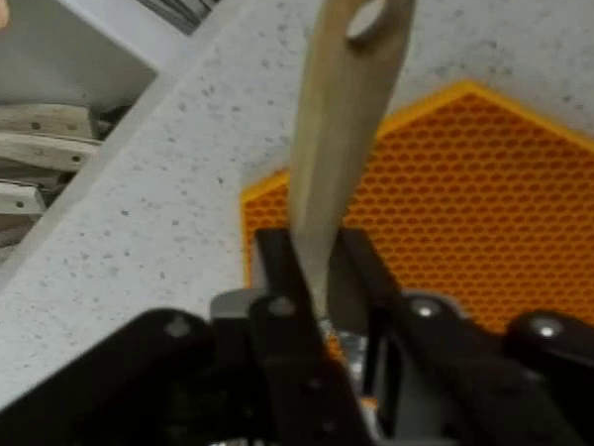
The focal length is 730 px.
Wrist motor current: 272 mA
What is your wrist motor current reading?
My wrist motor current reads 272 mA.
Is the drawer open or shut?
Open
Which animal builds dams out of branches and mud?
Beavers build dams out of branches and mud.
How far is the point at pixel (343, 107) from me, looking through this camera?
15.0 cm.
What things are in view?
Gripper, pale-handled utensil, orange mat, speckled countertop, drawer with riveted handles
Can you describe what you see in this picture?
My black gripper is around a pale, flat-handled utensil above a speckled countertop with an orange honeycomb mat, and there is an open drawer off to the left.
